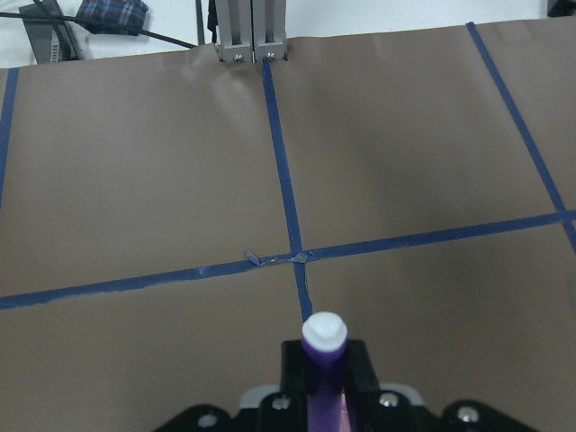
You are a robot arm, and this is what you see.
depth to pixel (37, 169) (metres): 0.35
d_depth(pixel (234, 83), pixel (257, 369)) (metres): 0.10
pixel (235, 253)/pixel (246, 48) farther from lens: pixel (246, 48)
